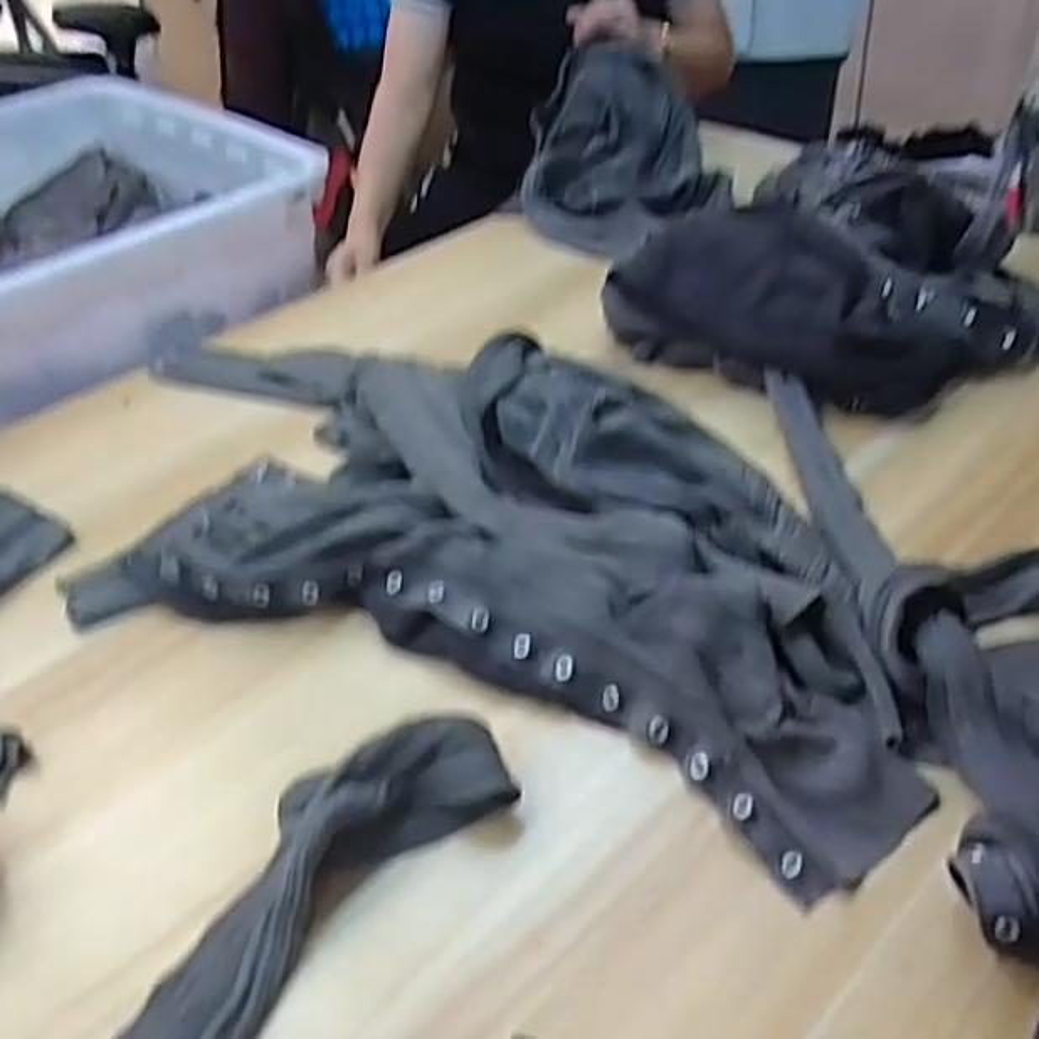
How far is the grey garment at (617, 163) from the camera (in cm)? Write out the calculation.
Endpoints: (540, 109), (729, 205)
Physical span ≈ 25.1 cm
Span in the image = √((729 − 540)² + (205 − 109)²) = 212 px
Focal length ≈ 950 px
Distance from the camera = focal length × physical span / span in the image = 950 × 25.1 / 212 = 112.5 cm
